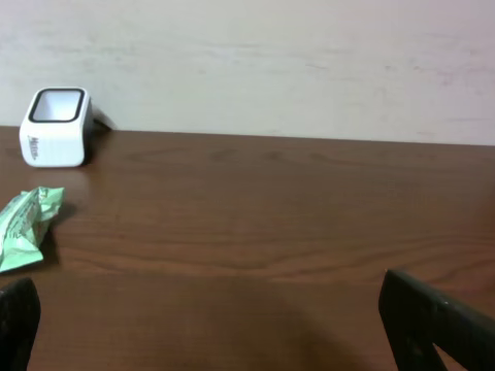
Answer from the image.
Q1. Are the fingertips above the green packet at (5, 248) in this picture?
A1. no

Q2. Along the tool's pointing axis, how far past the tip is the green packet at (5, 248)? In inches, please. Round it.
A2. roughly 7 in

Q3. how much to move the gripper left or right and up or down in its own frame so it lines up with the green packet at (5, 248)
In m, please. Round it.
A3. 0.18 m left / 0.11 m down

